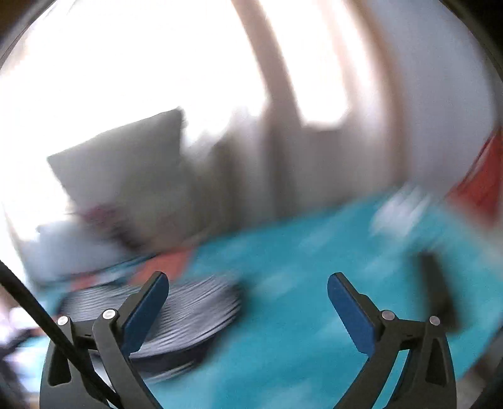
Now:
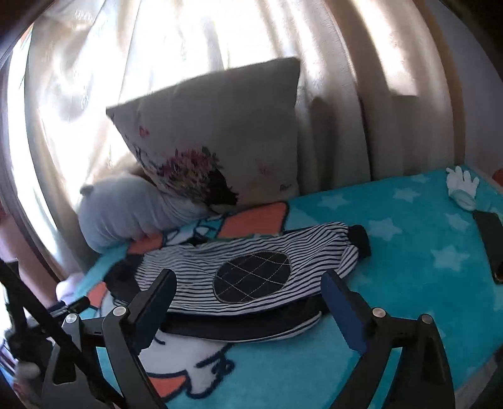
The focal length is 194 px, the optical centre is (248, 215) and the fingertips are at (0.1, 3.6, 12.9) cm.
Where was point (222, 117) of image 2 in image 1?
[121, 172]
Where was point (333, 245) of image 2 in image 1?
[211, 299]
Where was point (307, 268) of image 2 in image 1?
[187, 320]
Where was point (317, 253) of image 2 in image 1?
[198, 306]
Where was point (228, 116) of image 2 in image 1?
[125, 170]
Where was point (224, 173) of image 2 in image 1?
[131, 221]
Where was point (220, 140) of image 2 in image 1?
[122, 193]
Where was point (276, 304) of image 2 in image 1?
[165, 350]
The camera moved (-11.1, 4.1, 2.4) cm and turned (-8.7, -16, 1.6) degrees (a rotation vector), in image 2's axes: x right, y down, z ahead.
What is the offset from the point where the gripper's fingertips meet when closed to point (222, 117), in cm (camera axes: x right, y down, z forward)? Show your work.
Same point in image 1: (121, 172)
Lens distortion: too large to triangulate
Estimated depth ~ 26.3 cm
Right of the camera ~ -4.0 cm
Down from the camera ~ -14.7 cm
Offset = (right, down, depth) - fingertips = (-4.0, -14.7, 26.3) - (0.1, 3.6, 12.9) = (-4.1, -18.3, 13.4) cm
If I closed now, would that point be between the fingertips? no
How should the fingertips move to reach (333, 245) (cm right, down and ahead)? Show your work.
Same point in image 1: (211, 299)
Lens distortion: too large to triangulate
Estimated depth ~ 22.2 cm
Right of the camera ~ 10.5 cm
Down from the camera ~ 3.6 cm
Offset = (right, down, depth) - fingertips = (10.5, 3.6, 22.2) - (0.1, 3.6, 12.9) = (10.4, 0.0, 9.3) cm
If I closed now, would that point be between the fingertips? no
